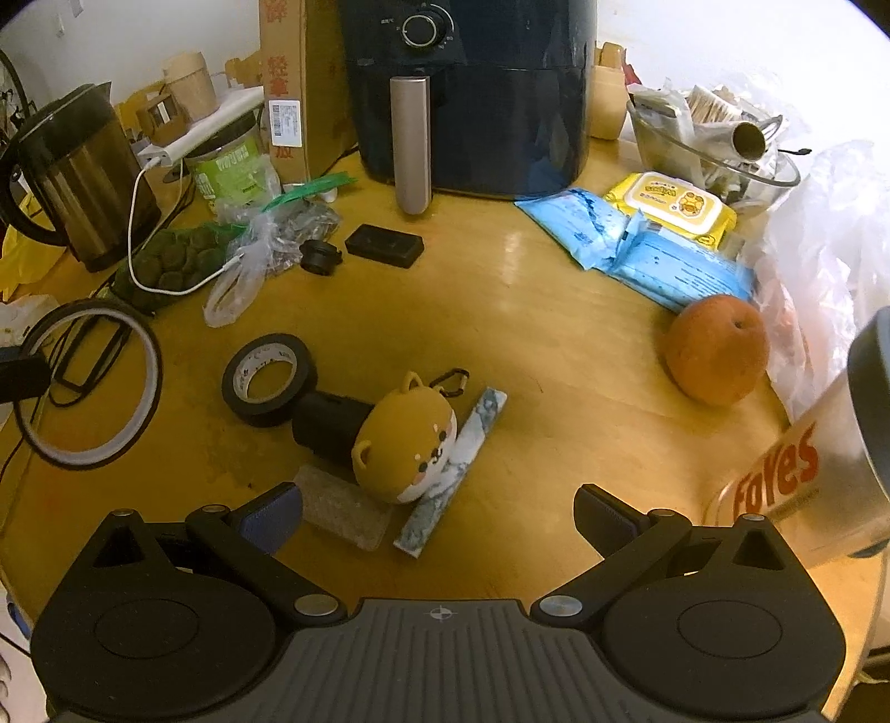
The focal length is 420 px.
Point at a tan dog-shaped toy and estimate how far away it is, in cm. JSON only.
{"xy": [403, 447], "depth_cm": 21.4}
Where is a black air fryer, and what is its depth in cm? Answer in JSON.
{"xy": [471, 94], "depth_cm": 30.4}
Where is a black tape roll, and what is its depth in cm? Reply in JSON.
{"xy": [270, 410], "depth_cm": 26.8}
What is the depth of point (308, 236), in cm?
38.6
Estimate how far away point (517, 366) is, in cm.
29.5
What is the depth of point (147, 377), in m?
0.317
